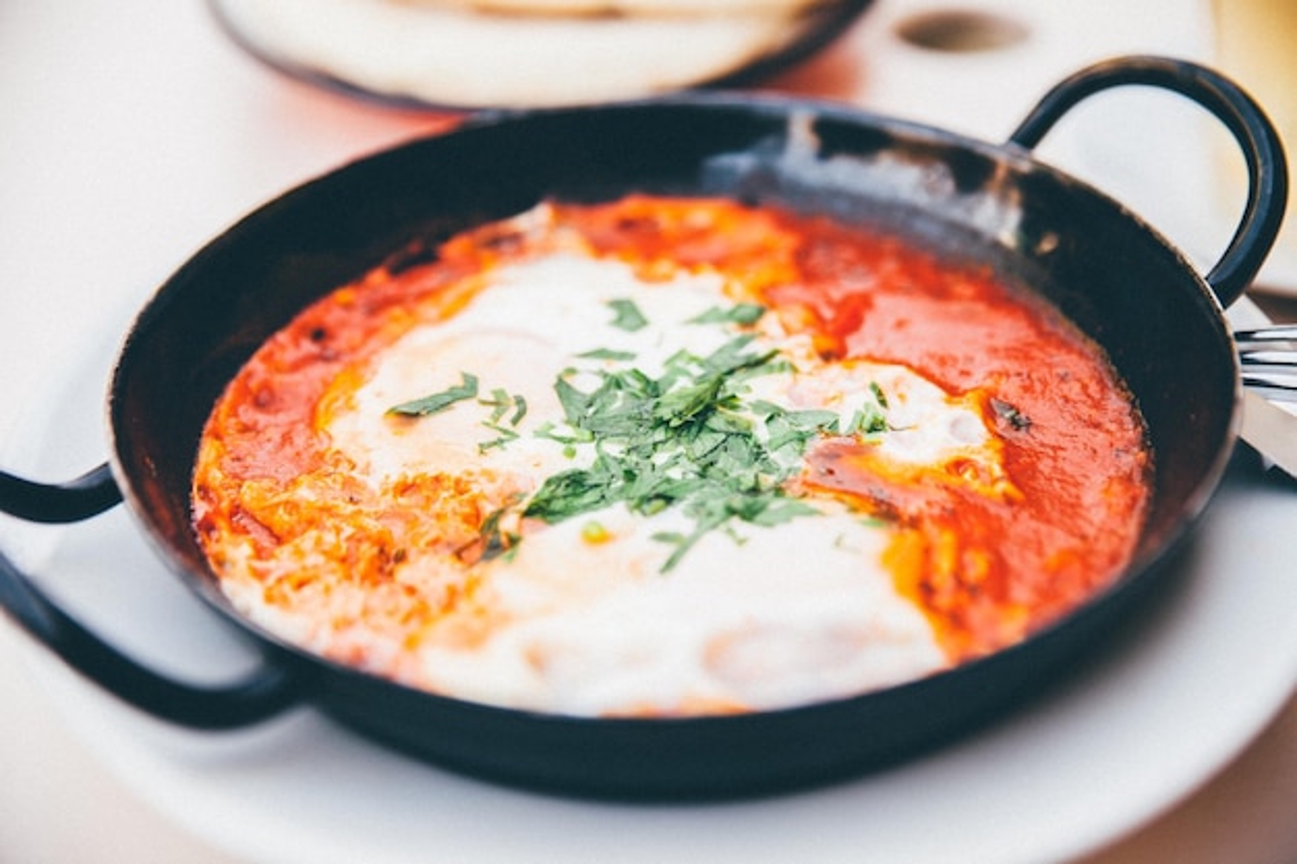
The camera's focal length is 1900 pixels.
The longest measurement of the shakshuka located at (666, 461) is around 17 cm.
